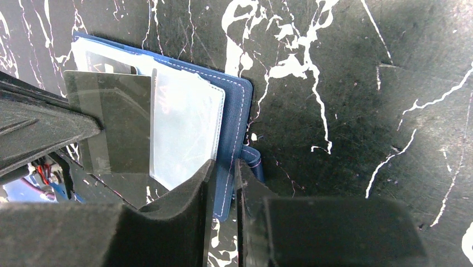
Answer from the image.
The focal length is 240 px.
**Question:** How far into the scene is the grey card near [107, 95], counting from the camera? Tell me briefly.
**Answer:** Around 16.1 cm.

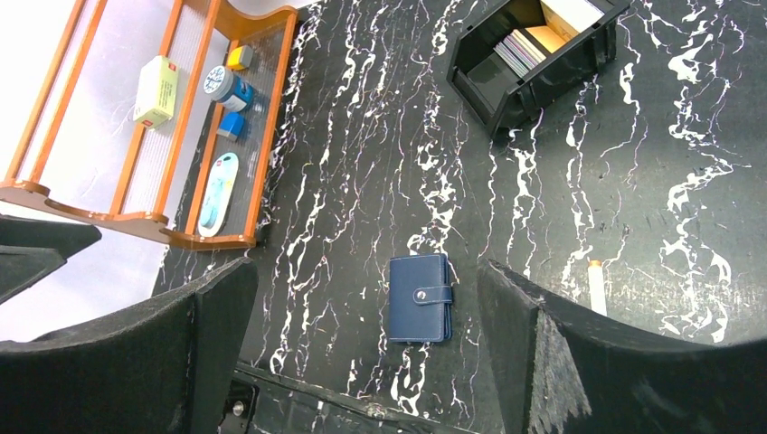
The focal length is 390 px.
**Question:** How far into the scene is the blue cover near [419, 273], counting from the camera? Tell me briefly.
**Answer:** Around 47.9 cm.

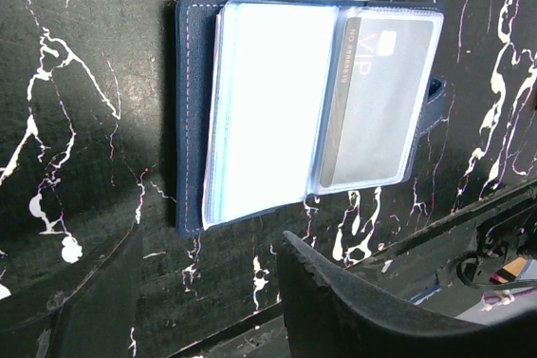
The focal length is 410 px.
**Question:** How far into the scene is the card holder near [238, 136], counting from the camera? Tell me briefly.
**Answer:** Around 17.9 cm.

